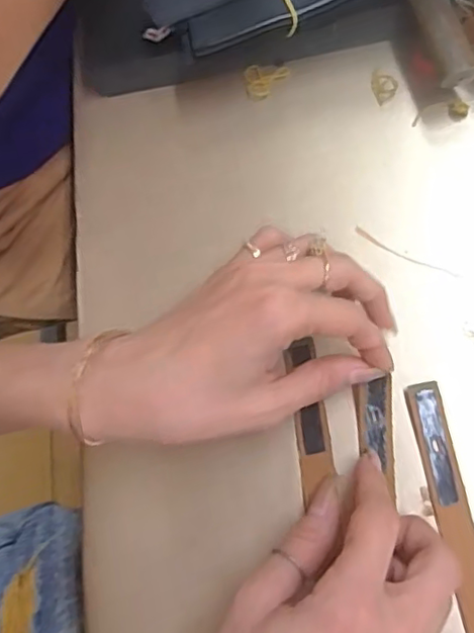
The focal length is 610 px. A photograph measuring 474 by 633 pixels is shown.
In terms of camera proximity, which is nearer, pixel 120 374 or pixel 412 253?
pixel 120 374

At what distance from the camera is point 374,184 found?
1.110 feet

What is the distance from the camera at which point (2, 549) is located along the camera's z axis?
0.467m

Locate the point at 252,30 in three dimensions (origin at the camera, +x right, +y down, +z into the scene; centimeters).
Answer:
(0.9, -16.2, 32.8)

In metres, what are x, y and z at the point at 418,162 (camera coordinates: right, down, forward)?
(0.107, -0.091, 0.336)

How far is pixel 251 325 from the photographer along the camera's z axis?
0.256 meters

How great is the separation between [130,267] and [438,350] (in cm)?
17.4

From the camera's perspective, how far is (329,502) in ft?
0.963

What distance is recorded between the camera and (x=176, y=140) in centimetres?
37.6

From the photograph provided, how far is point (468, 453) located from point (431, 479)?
22 mm

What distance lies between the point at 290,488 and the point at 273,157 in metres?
0.183

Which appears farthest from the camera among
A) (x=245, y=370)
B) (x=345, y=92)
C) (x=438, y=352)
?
(x=345, y=92)

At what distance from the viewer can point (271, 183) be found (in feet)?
1.150

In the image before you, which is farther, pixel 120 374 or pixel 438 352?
pixel 438 352

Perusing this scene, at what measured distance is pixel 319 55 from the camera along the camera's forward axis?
1.192 ft

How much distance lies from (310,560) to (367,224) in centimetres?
17.0

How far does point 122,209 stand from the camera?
368 millimetres

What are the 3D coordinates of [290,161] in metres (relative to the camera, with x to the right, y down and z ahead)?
(0.032, -0.093, 0.351)

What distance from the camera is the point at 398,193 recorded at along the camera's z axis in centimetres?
33.4

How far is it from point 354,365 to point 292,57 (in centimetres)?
20.0

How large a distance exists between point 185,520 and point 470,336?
0.554 feet

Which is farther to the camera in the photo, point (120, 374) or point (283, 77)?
point (283, 77)

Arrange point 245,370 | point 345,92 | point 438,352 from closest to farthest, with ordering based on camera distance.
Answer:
point 245,370, point 438,352, point 345,92
